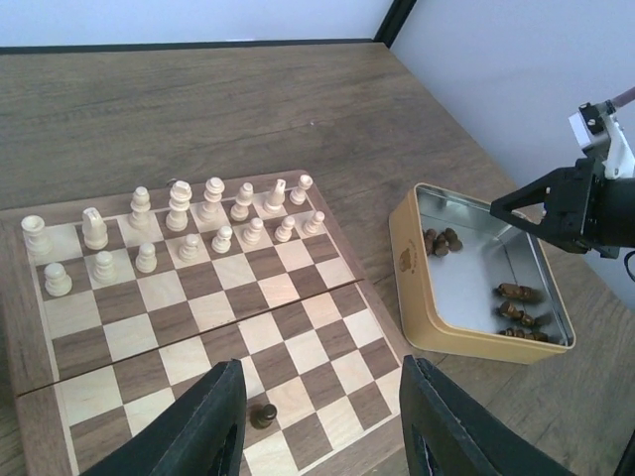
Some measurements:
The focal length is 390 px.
the spot at <227, 123> depth from viewpoint = 0.473m
lens-to-spot at <36, 34> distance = 0.440m
farther one between the spot at <575, 369> and the spot at <231, 288> = the spot at <575, 369>
depth to the spot at <380, 43> = 0.756m
